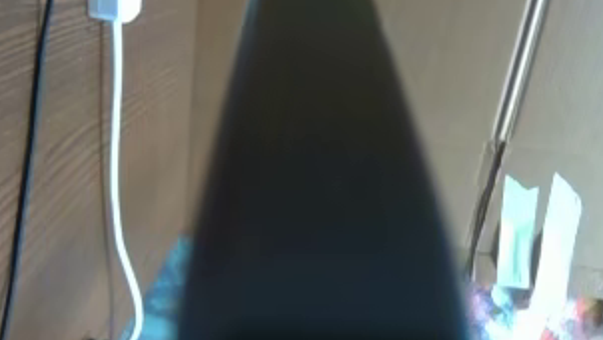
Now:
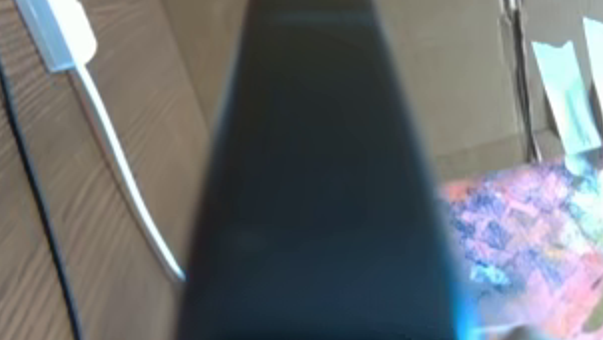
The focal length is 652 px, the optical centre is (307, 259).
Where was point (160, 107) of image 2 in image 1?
[161, 89]
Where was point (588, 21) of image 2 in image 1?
[557, 177]
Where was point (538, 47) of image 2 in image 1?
[509, 181]
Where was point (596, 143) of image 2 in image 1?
[524, 284]
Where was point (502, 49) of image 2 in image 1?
[479, 169]
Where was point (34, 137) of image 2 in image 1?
[54, 69]
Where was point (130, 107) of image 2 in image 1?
[139, 78]
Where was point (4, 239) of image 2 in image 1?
out of view
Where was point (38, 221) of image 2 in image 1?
[26, 149]
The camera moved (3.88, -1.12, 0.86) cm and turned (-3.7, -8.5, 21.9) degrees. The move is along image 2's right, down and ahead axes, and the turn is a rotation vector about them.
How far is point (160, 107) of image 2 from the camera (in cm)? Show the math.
In image 1: (161, 89)
Lens distortion: small
Without the rotation = (161, 89) rotated by (3.7, 8.5, -21.9) degrees = (197, 98)
Disparity in x = 197 − 160 = 37 px
Pixels from centre = 197 − 307 = -110 px
Depth = (focal length × move right − pixels from centre × move ahead) ÷ disparity = (652 × 3.88 − (-110) × 0.86) ÷ 37 = (2529.76 − (-94.6)) ÷ 37 = 2624.36 ÷ 37 = 70.9 cm
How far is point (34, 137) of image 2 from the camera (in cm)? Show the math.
In image 1: (54, 69)
Lens distortion: small
Without the rotation = (54, 69) rotated by (3.7, 8.5, -21.9) degrees = (97, 122)
Disparity in x = 97 − 34 = 63 px
Pixels from centre = 97 − 307 = -210 px
Depth = (focal length × move right − pixels from centre × move ahead) ÷ disparity = (652 × 3.88 − (-210) × 0.86) ÷ 63 = (2529.76 − (-180.6)) ÷ 63 = 2710.36 ÷ 63 = 43.0 cm
